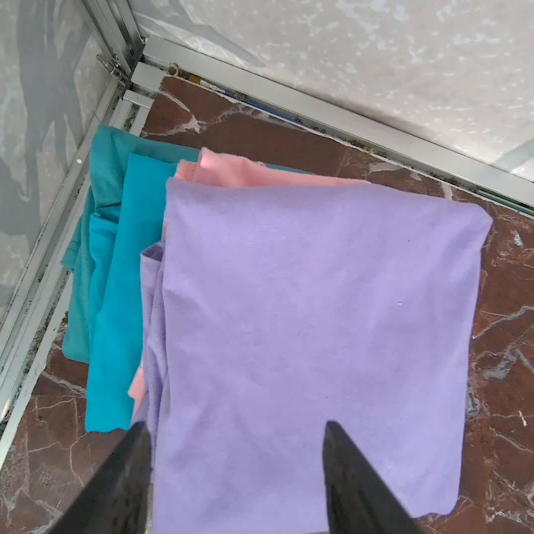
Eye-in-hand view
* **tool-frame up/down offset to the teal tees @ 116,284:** 0.04 m down
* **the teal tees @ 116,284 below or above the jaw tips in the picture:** Above
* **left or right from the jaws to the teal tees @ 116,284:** Left
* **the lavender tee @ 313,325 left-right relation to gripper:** Right
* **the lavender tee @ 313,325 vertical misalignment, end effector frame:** 0.05 m down
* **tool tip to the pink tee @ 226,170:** 0.18 m
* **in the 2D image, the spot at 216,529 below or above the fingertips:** Below
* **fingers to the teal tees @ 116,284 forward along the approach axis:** 0.14 m
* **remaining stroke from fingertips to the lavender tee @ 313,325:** 0.12 m
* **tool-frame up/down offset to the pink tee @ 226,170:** 0.03 m up
